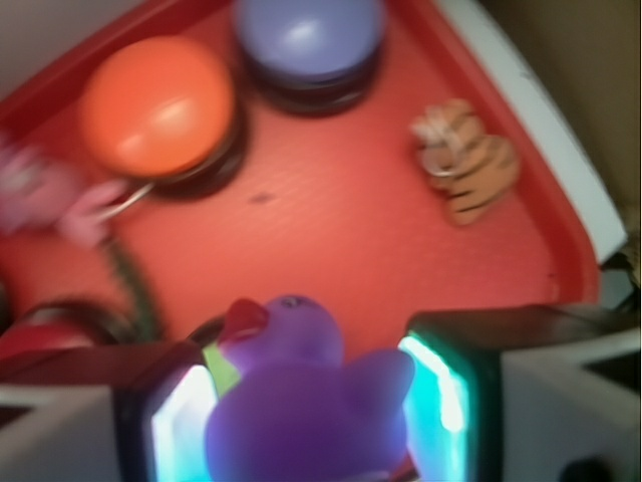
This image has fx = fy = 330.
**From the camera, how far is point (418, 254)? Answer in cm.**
Approximately 18.8 cm

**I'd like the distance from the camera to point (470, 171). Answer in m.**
Approximately 0.162 m

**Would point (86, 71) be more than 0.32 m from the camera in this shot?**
No

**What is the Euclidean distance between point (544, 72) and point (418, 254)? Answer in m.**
Approximately 0.147 m

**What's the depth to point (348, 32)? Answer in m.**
Approximately 0.156 m

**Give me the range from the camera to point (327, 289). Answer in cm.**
Approximately 18.6 cm

